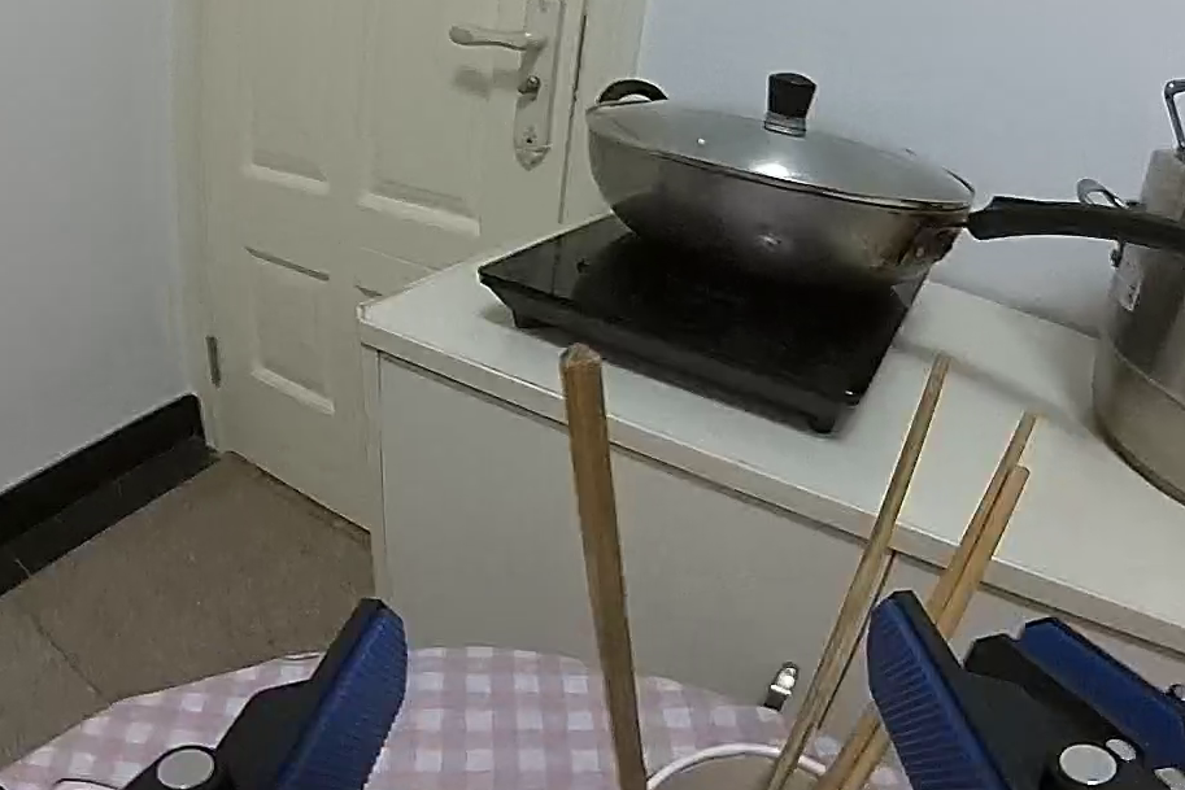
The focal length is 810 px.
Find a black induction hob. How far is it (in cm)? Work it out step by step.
Position in the image: (800, 353)
Endpoints: (480, 277), (883, 357)
Span in the image = √((883 − 480)² + (357 − 277)²) = 411 px
True span ≈ 28.1 cm
Depth = focal length × true span / span in the image = 810 × 28.1 / 411 = 55.4 cm
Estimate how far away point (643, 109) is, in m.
0.62
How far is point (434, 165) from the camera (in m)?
1.09
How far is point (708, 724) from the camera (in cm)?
37.0
